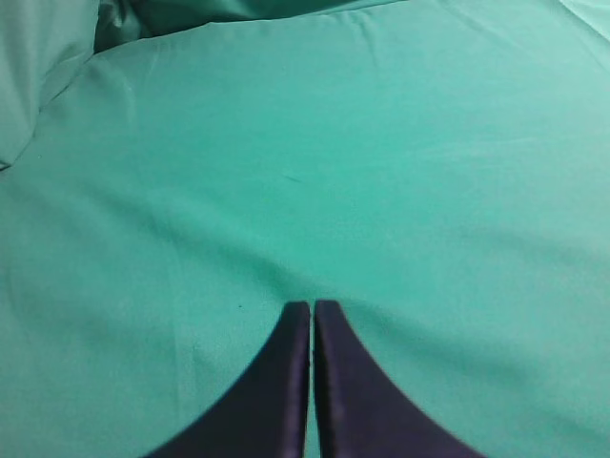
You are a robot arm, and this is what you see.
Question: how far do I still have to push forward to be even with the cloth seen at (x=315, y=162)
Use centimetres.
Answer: Approximately 25 cm.

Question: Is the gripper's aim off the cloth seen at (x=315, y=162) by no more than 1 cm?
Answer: Nope.

